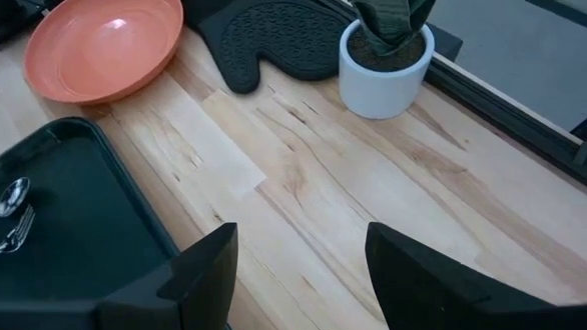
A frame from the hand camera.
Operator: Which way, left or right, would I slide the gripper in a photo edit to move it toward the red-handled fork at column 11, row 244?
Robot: left
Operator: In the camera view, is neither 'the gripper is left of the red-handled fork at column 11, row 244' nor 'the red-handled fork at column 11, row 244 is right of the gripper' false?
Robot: no
